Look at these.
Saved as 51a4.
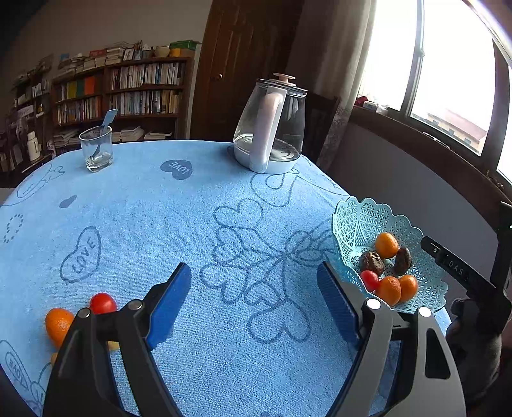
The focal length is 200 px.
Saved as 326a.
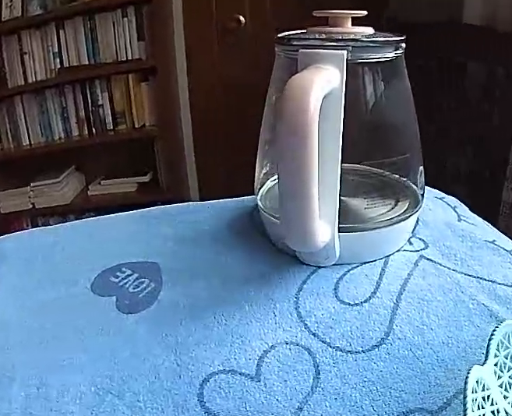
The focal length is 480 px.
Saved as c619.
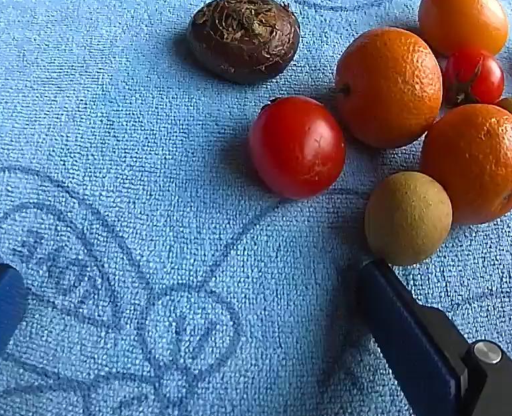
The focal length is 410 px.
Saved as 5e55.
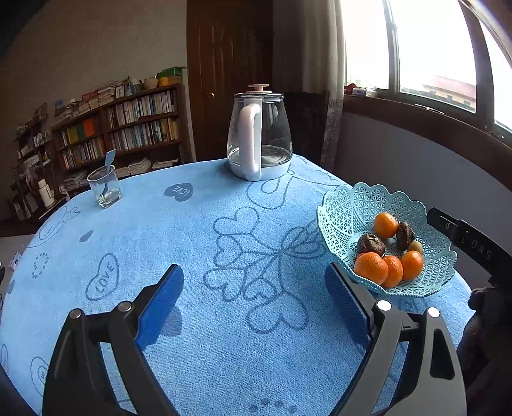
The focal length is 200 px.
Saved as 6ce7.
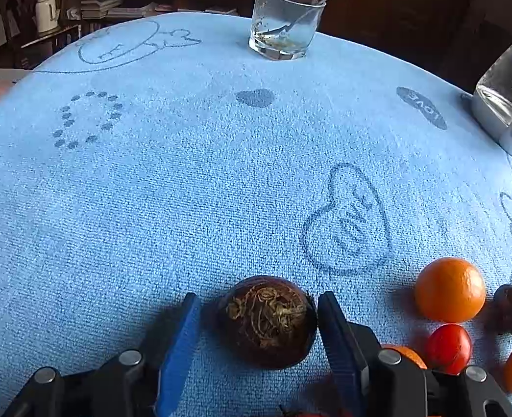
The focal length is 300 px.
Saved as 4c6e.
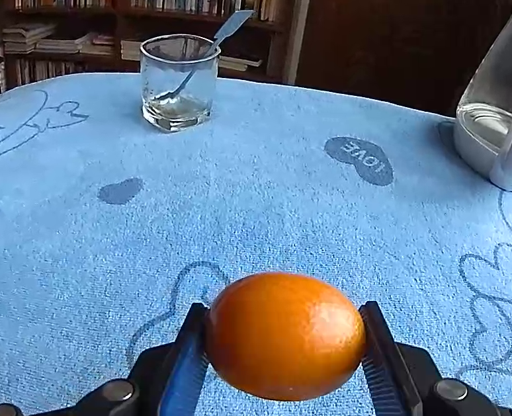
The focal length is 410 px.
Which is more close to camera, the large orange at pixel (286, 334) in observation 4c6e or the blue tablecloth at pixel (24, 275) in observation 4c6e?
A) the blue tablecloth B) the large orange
B
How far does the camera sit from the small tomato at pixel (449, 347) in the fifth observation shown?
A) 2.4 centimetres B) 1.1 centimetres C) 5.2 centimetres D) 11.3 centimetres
D
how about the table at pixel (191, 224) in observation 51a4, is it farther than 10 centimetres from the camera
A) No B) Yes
B
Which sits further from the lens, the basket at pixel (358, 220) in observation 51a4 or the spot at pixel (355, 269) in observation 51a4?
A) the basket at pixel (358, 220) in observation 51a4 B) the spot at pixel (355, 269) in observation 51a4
A
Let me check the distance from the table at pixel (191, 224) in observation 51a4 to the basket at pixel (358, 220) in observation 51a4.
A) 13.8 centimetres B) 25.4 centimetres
B
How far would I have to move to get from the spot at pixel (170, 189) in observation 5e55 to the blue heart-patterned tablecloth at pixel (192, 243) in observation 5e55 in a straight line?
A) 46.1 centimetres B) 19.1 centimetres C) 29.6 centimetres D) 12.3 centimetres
B
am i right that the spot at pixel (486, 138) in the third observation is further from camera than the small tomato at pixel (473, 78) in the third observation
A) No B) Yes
A
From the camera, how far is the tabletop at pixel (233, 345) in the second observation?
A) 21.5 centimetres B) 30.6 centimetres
B
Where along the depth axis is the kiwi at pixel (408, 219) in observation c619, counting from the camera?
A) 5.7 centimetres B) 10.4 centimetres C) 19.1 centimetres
B
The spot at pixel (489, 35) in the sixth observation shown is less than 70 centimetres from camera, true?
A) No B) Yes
A
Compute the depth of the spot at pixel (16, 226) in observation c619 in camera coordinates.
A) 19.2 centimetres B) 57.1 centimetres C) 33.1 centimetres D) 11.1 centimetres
D
